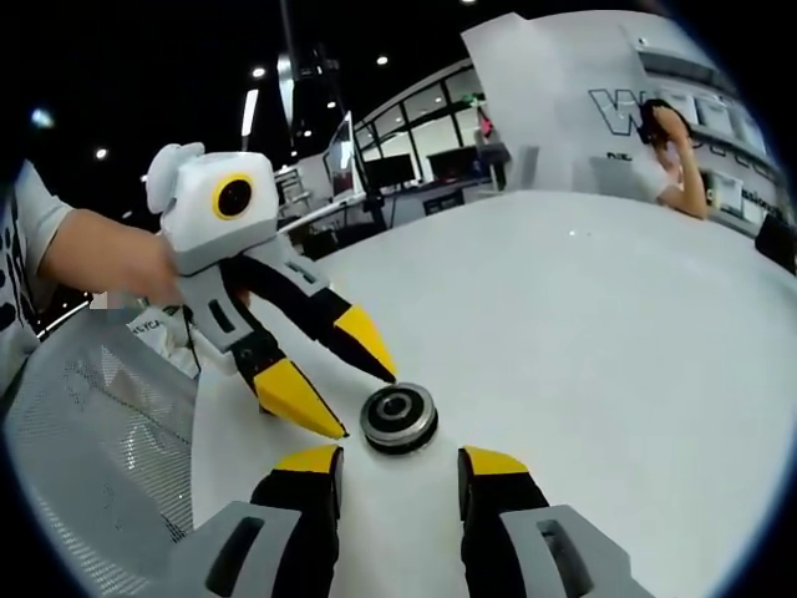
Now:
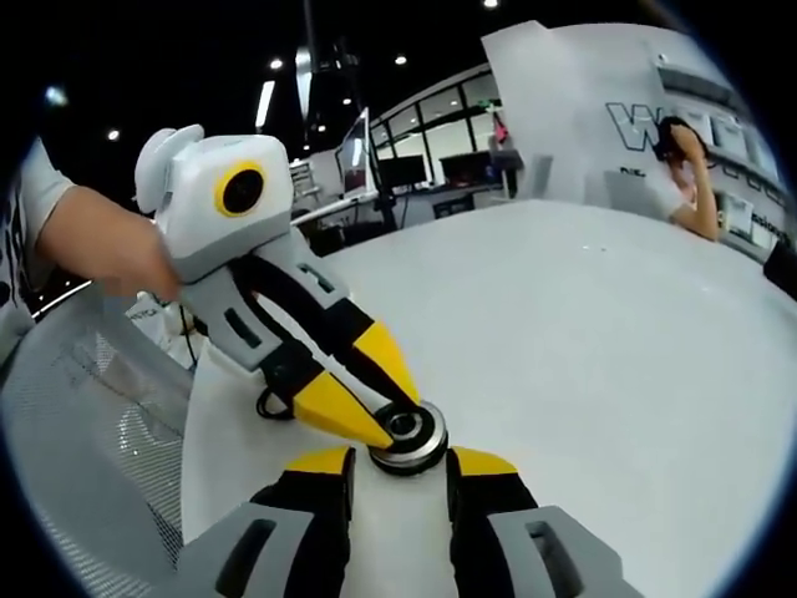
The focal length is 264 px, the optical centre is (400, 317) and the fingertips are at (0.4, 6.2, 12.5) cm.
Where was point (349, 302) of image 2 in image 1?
[330, 290]
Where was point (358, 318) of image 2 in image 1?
[337, 303]
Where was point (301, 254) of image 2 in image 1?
[288, 254]
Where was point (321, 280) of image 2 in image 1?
[306, 274]
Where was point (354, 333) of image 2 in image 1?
[334, 315]
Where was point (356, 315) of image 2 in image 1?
[336, 301]
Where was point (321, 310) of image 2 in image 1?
[306, 298]
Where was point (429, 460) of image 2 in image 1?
[420, 438]
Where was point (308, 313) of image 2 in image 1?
[294, 304]
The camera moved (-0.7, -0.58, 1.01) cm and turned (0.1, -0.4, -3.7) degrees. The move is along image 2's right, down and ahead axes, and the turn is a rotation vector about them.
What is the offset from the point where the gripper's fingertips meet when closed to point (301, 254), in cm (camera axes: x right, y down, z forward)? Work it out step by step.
Match in image 1: (288, 254)
Lens distortion: small
Corrected for the turn = (288, 254) rotated by (-0.1, 0.4, 3.7) degrees = (294, 248)
Parallax in x = 294 − 301 = -7 px, too small to triangulate
Estimated depth ≈ 14.6 cm
Right of the camera ≈ -5.9 cm
Down from the camera ≈ -3.7 cm
Offset = (right, down, depth) − fingertips = (-5.9, -3.7, 14.6) − (0.4, 6.2, 12.5) = (-6.3, -9.9, 2.1) cm
Between the fingers? no
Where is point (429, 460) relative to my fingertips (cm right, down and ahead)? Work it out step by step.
Match in image 1: (420, 438)
Lens distortion: too large to triangulate
Estimated depth ≈ 11.1 cm
Right of the camera ≈ 1.4 cm
Down from the camera ≈ 6.7 cm
Offset = (right, down, depth) − fingertips = (1.4, 6.7, 11.1) − (0.4, 6.2, 12.5) = (1.0, 0.5, -1.4) cm
Between the fingers? yes
